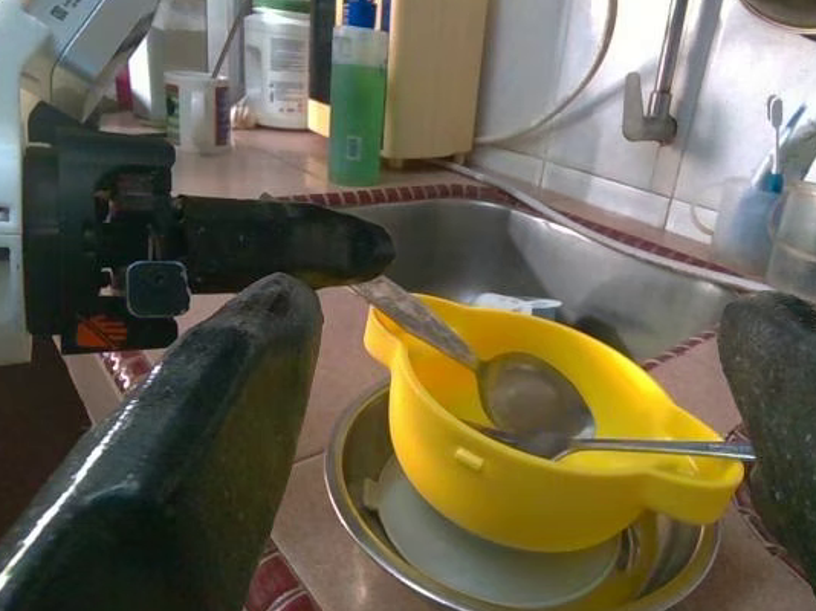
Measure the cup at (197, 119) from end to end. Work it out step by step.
Real span ≈ 9.4 cm
Edge pixels: (197, 72), (197, 151)
Span in pixels = 151 - 72 = 79 px
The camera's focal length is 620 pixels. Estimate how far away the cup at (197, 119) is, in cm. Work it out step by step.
Distance from the camera = focal length × real span / span in pixels = 620 × 9.4 / 79 = 73.8 cm
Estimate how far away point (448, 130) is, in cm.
82.2
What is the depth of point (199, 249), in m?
0.170
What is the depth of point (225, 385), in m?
0.065
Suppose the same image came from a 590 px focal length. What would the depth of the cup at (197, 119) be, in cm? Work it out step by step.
Distance from the camera = focal length × real span / span in pixels = 590 × 9.4 / 79 = 70.2 cm
